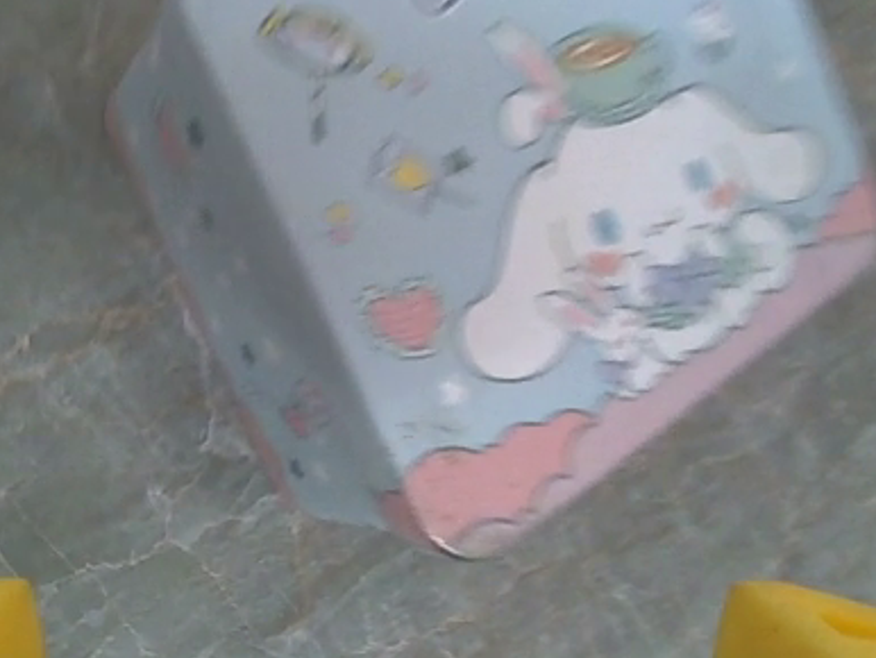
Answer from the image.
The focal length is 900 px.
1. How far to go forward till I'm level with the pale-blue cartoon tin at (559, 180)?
116 mm
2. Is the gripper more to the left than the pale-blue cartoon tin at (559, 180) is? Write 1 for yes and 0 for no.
1
